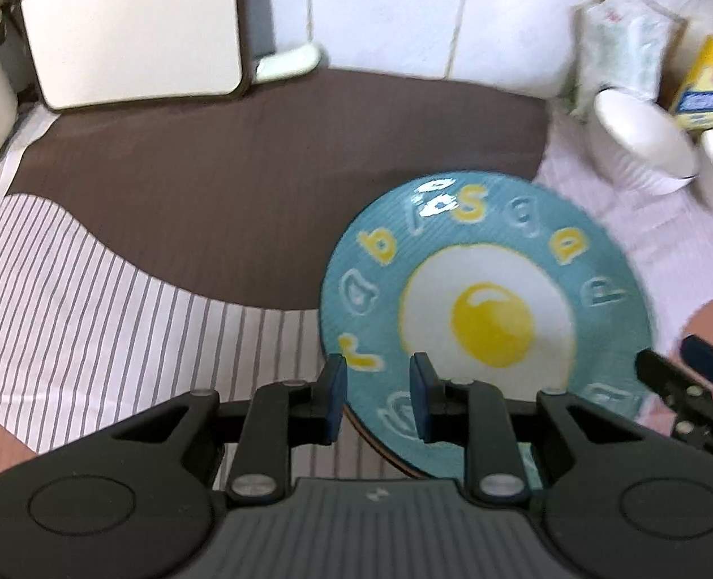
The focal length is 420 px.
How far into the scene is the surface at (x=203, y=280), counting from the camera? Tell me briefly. Maybe 27.8 centimetres.
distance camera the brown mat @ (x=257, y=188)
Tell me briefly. It's 31.8 centimetres away.
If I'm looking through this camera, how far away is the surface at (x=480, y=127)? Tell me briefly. Roughly 36.3 centimetres from the viewpoint.
